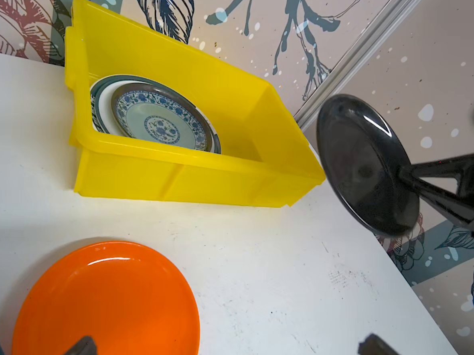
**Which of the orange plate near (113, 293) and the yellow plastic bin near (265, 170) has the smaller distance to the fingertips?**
the orange plate

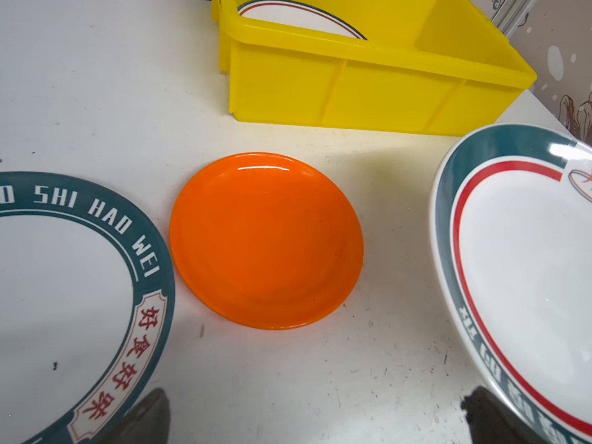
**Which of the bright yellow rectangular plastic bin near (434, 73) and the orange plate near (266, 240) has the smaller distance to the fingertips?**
the orange plate

